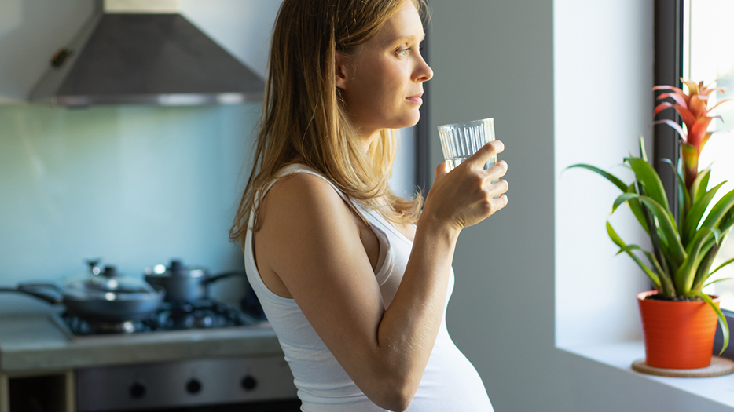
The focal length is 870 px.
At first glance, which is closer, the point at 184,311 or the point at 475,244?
the point at 475,244

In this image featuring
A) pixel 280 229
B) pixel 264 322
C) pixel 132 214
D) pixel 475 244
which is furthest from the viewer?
pixel 132 214

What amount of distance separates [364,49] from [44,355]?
1.54 m

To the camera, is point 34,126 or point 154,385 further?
point 34,126

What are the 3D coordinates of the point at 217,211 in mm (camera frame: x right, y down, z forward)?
(-530, 20, 3071)

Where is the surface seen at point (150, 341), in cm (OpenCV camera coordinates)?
(-59, 37, 235)

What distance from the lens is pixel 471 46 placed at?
2.10m

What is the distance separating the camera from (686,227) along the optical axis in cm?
146

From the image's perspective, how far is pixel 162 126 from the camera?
119 inches

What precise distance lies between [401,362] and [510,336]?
1054 millimetres

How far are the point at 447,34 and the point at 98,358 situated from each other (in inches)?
49.2

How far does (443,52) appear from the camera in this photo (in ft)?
7.32

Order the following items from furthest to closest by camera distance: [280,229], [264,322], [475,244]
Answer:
1. [264,322]
2. [475,244]
3. [280,229]

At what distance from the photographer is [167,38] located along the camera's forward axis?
2.63 meters

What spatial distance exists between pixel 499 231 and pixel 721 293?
50 cm

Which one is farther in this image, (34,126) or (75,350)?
(34,126)

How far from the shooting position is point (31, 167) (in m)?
2.88

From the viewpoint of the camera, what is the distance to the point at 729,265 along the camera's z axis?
1699 mm

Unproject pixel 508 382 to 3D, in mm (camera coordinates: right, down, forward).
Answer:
(328, 409, 1986)

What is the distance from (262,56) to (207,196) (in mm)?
526

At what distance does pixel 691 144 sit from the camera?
1464mm

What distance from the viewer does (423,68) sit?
1123 mm

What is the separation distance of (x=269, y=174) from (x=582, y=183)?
915 millimetres
